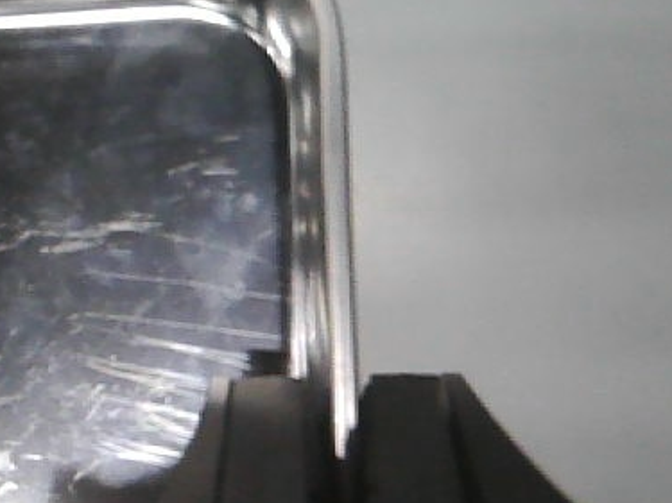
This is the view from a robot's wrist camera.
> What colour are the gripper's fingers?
Black
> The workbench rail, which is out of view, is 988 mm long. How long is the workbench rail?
988 mm
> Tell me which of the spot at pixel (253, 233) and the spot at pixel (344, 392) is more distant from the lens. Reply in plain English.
As for the spot at pixel (253, 233) and the spot at pixel (344, 392), the farther away is the spot at pixel (253, 233).
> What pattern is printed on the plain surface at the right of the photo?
None, that surface is plain.
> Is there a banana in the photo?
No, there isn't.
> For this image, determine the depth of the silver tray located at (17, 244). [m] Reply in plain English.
Relative to the camera, the silver tray located at (17, 244) sits at a depth of 0.157 metres.
